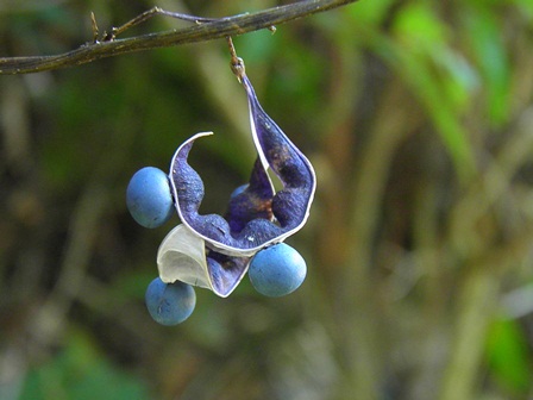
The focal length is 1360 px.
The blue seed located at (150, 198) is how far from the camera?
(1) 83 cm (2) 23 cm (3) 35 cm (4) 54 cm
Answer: (2)
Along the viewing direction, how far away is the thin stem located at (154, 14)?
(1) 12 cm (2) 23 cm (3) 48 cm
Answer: (2)
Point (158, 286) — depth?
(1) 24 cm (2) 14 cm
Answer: (1)
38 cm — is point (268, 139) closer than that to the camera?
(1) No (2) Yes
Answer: (2)
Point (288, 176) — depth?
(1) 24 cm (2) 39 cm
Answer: (1)
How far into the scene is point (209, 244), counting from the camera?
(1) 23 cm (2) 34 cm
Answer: (1)
